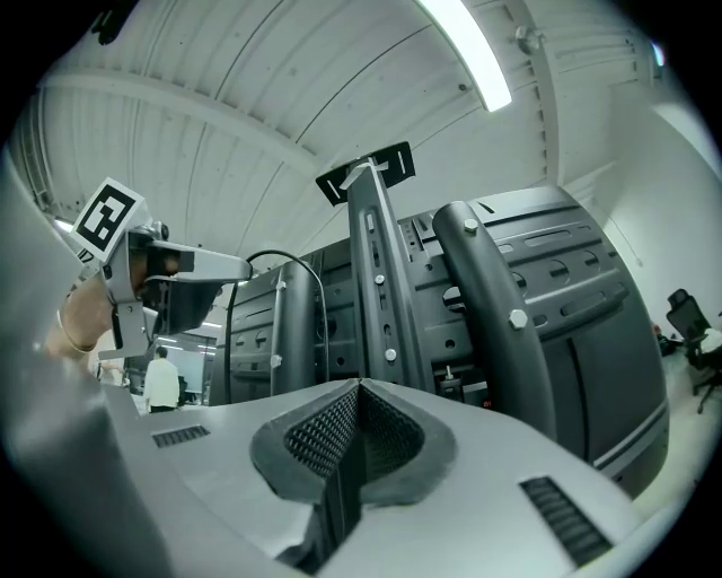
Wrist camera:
Please tell me whether the spot at 267,211 or the spot at 334,204 is farther from the camera. Tell me briefly.

Probably the spot at 267,211.

The spot at 315,340 is how far from the camera? Use inches. Tell me briefly.

Roughly 8.3 inches.

depth from camera for the spot at 452,230
Use inches. Tell me briefly.

Maybe 5.9 inches.

Which is nearer in depth, the spot at 445,307 or the spot at 394,439? Tell me briefly.

Should be the spot at 394,439.

What's the camera's distance to the spot at 437,318? Use inches. Answer in a sentence.

That's 6.7 inches.

how far apart the spot at 315,340 and the spot at 394,439
Use inches. Tell me briefly.

Approximately 6.2 inches.

Now find how far the spot at 437,318 is from the spot at 445,307. Use inches. Tell me briefly.

Roughly 0.6 inches in a straight line.

